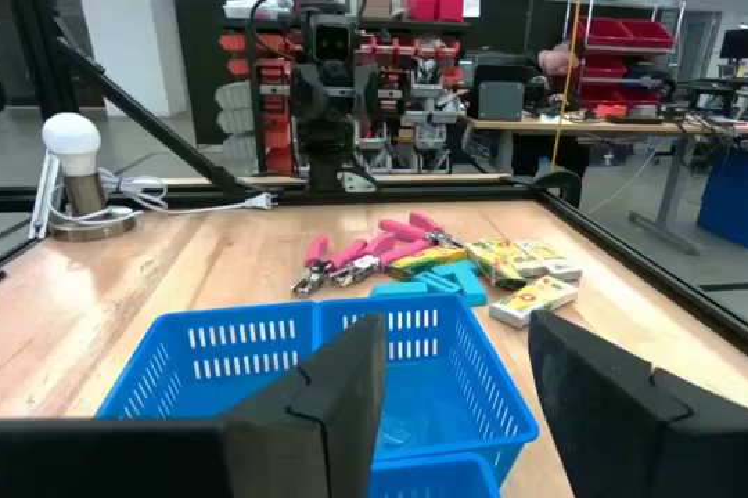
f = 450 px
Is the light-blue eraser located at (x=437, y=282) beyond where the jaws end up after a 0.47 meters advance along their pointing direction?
no
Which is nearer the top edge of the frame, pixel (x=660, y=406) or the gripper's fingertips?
the gripper's fingertips
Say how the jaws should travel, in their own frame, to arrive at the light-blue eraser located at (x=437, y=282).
right 0.015 meters, down 0.145 meters, forward 0.343 meters
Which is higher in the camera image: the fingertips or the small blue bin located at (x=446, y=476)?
the fingertips
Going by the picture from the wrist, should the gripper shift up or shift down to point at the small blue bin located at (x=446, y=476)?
down
